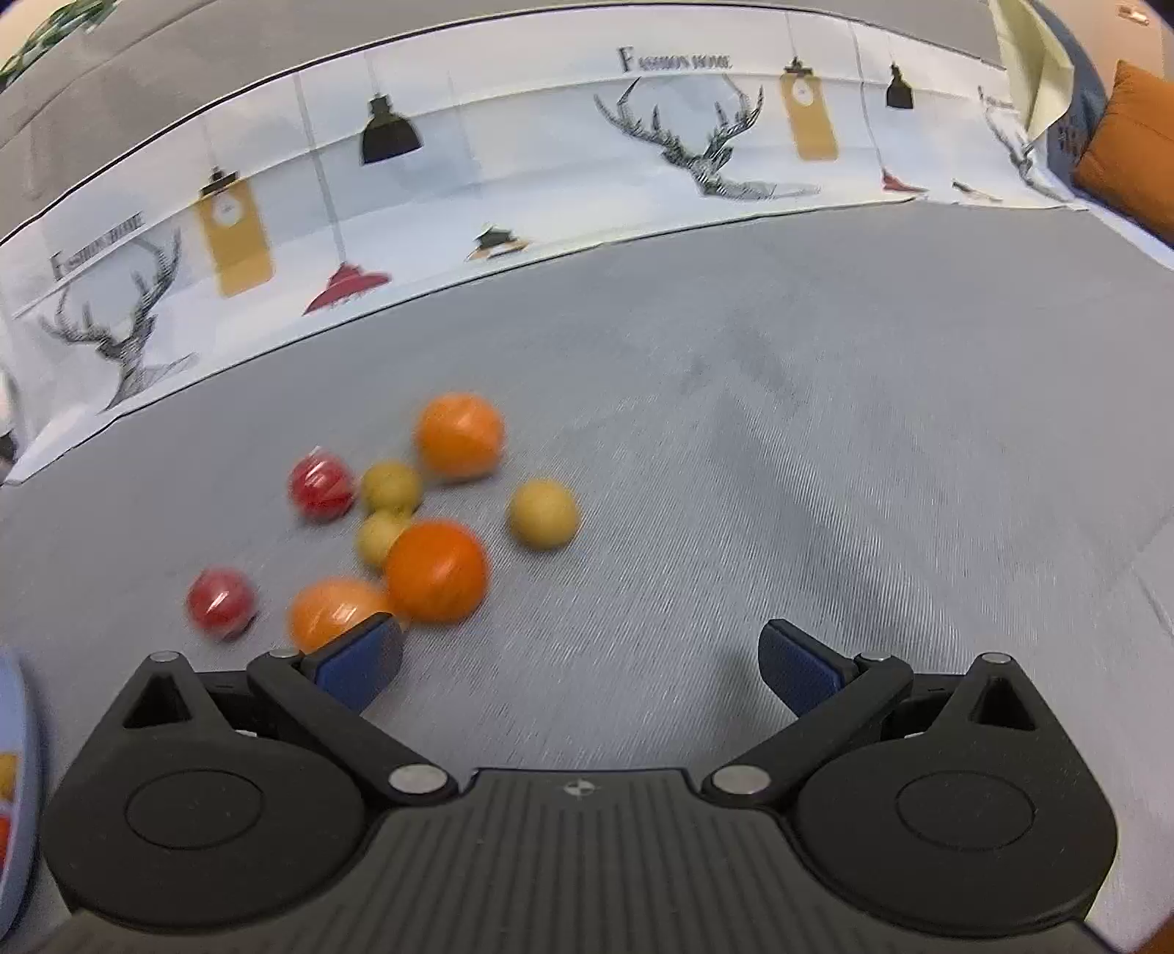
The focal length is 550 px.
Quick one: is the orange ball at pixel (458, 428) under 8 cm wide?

yes

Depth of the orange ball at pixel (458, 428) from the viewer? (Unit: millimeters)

I'd say 220 mm.

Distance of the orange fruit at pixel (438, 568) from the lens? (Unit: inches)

About 6.9 in.

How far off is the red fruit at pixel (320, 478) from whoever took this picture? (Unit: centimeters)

Roughly 22.1 cm.

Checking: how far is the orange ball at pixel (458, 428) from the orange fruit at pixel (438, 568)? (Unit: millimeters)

Approximately 68 mm.

